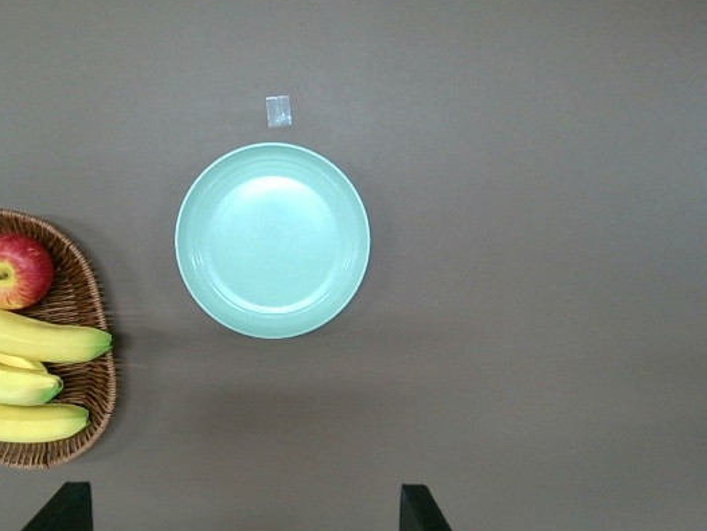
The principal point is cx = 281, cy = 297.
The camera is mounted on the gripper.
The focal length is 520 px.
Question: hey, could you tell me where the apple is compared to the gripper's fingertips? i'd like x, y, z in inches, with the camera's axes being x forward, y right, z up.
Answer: (13.1, -9.7, 3.6)

